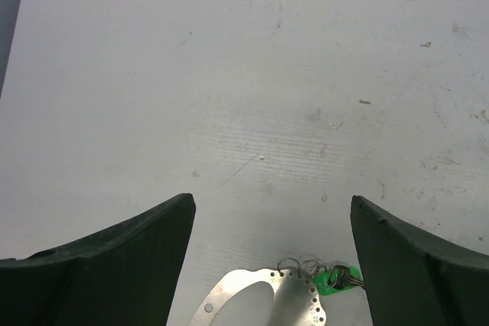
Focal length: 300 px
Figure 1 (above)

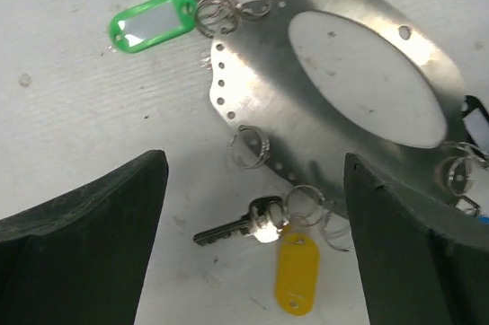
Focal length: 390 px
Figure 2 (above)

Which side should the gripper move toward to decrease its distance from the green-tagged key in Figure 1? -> Right
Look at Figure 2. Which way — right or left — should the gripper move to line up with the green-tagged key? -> Left
